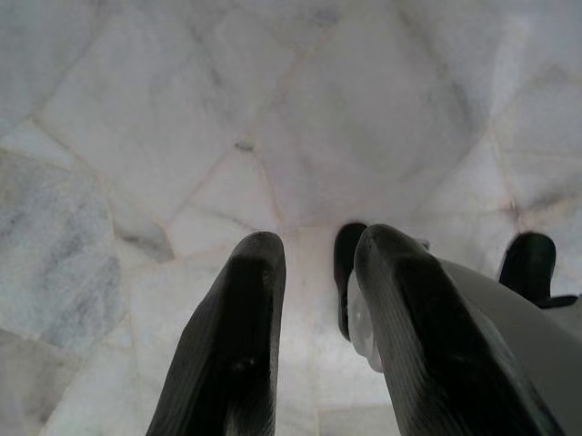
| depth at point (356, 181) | 0.632 metres. |
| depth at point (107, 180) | 0.664 metres. |
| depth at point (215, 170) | 0.648 metres. |
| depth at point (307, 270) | 0.647 metres. |
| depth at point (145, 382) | 0.683 metres. |
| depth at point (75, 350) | 0.689 metres. |
